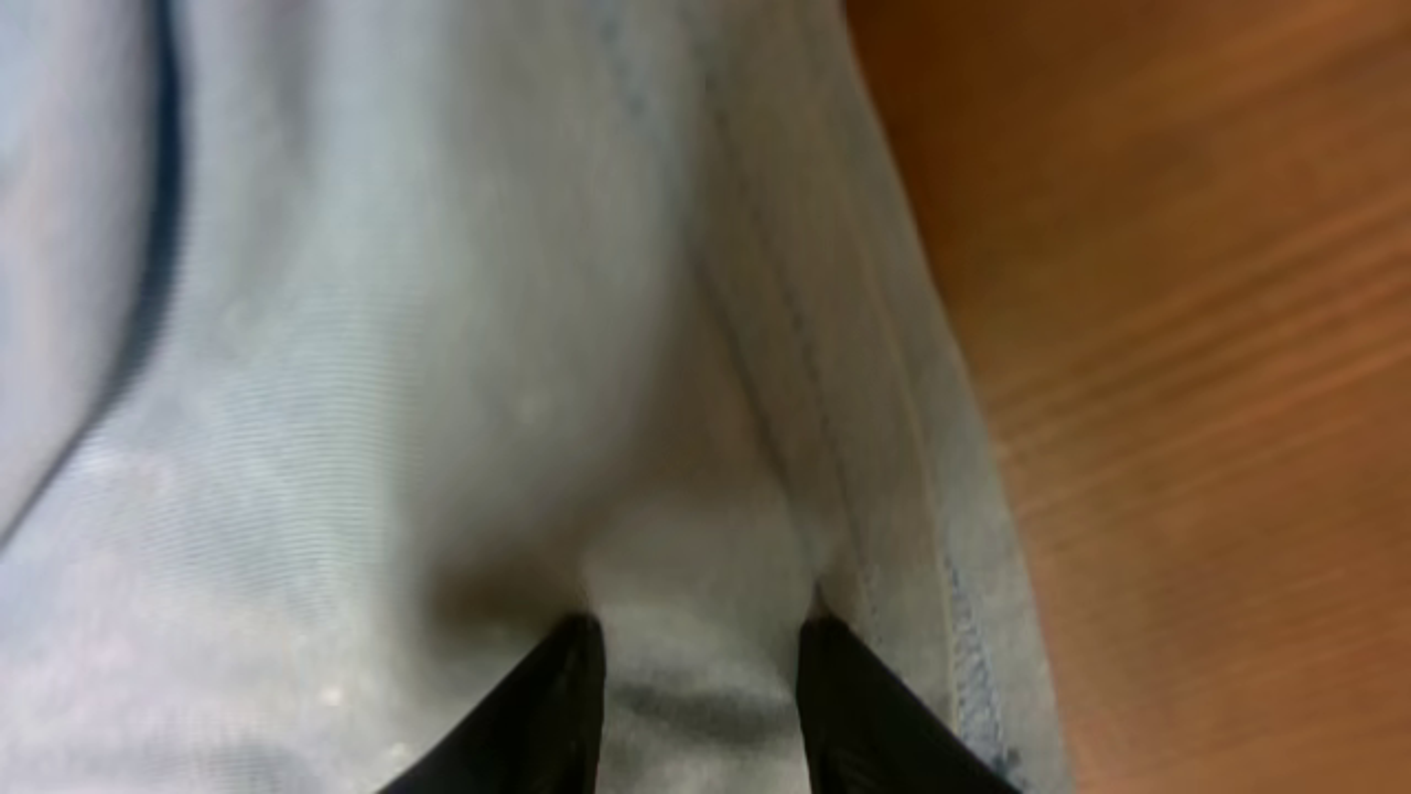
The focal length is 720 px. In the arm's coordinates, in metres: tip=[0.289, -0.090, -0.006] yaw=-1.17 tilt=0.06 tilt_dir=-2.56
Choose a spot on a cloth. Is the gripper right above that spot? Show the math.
Cloth: pixel (481, 360)
Where the gripper would land: (697, 654)
Offset right in the picture ~ -0.023 m
Offset up in the picture ~ 0.042 m
Picture right, in the arm's axes = (cos(yaw), sin(yaw)) = (cos(-1.17), sin(-1.17)) = (0.390, -0.921)
Picture up, in the arm's axes = (-sin(yaw), cos(yaw)) = (0.921, 0.390)
Move = offset right * picture right + offset up * picture up = -0.023 * (0.390, -0.921) + 0.042 * (0.921, 0.390) = (0.030, 0.038) m
Goal = tip + move = (0.289, -0.090) + (0.030, 0.038) = (0.319, -0.052) m
Distance to move = sqrt(0.030**2 + 0.038**2) = 0.048 m
Lined up (within 0.02 m)? 0.048 >= 0.02, so no
